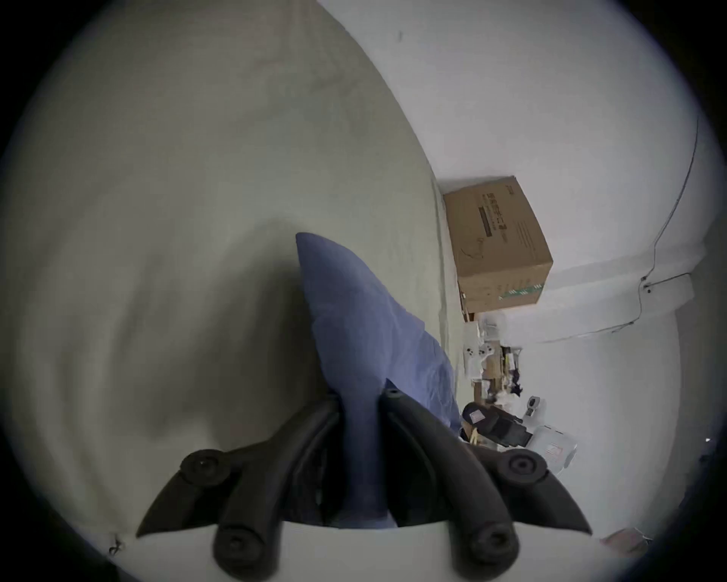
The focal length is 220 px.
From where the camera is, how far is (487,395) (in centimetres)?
158.3

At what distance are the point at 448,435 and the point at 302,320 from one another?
0.362 ft

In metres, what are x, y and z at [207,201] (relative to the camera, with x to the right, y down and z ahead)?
(-0.083, -0.048, 0.088)

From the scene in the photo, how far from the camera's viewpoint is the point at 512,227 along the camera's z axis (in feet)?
2.951

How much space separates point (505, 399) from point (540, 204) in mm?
2456

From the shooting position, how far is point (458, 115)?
0.730m

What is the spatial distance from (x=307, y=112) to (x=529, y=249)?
3.492 feet

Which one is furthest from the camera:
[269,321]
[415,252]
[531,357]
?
[531,357]

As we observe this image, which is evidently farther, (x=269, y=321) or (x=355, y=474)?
(x=269, y=321)

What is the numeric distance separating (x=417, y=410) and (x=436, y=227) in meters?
0.673

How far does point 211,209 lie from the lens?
91mm

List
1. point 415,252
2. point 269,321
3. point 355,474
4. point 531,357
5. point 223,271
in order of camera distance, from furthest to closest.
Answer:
1. point 531,357
2. point 415,252
3. point 269,321
4. point 223,271
5. point 355,474

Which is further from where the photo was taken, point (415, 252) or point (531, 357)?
point (531, 357)

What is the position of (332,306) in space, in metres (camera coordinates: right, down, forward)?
(-0.016, 0.007, 0.107)

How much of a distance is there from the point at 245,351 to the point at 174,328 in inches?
1.55

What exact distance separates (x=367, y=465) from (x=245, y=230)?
13.4cm

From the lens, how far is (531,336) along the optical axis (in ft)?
8.149

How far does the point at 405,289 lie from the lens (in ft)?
1.028

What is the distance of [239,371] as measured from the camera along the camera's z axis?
95 millimetres

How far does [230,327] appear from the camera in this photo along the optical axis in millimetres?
96

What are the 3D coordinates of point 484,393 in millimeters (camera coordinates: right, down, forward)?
(1016, 850, 1501)

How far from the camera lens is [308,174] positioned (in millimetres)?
163
